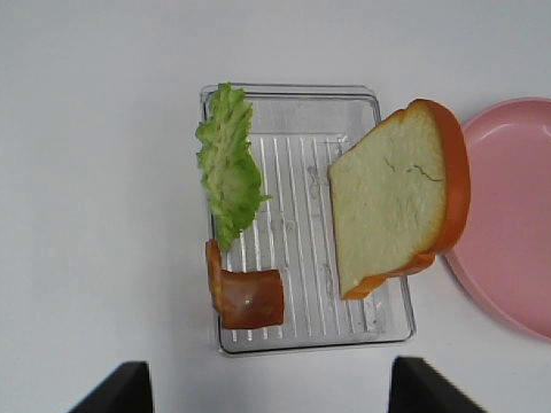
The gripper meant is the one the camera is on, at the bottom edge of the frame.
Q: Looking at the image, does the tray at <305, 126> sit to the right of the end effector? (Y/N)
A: Y
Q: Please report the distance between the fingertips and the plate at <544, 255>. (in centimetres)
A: Distance is 41.2 centimetres.
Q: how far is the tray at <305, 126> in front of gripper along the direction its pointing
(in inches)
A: 14.2 inches along the approach axis.
